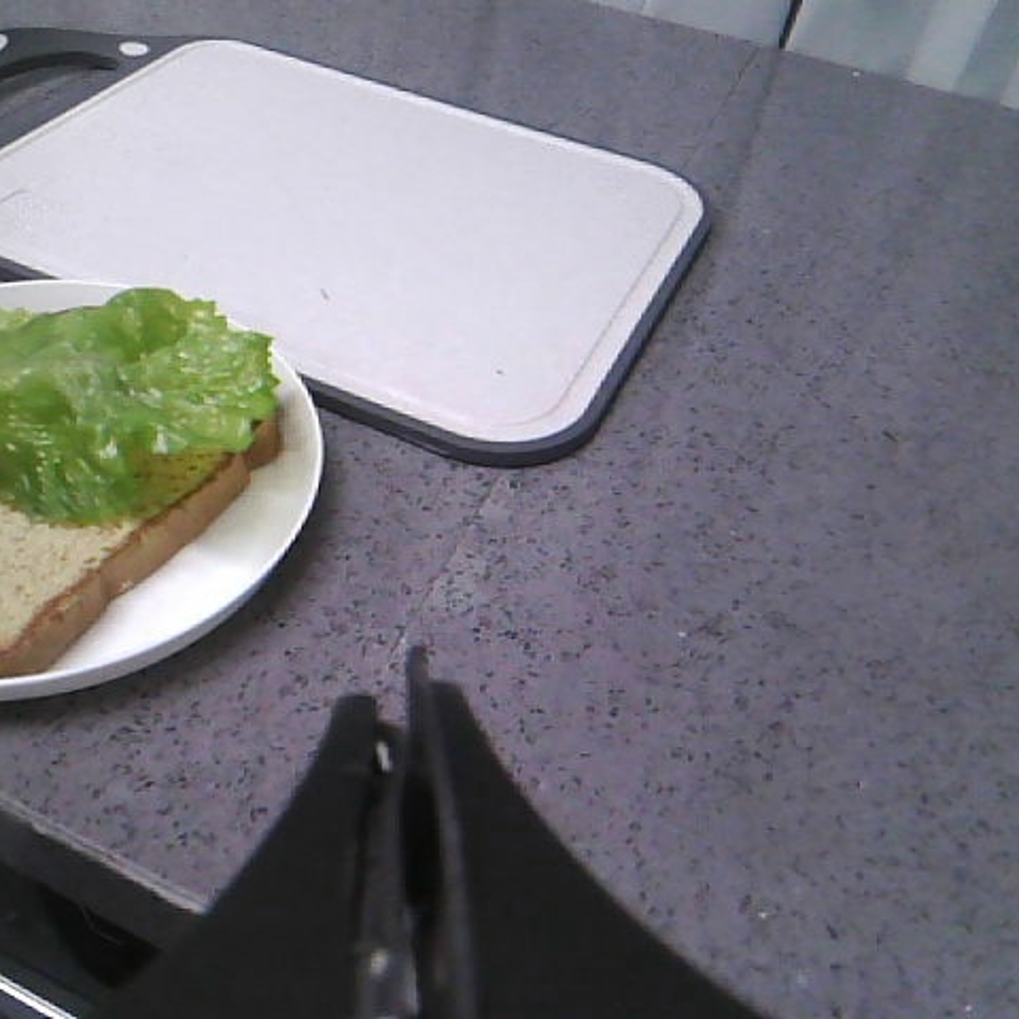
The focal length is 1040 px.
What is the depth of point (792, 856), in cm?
27.8
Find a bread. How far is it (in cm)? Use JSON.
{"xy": [3, 589], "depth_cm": 29.2}
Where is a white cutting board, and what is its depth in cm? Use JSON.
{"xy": [461, 274], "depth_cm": 44.6}
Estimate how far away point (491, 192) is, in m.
0.50
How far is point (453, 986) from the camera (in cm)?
6.5
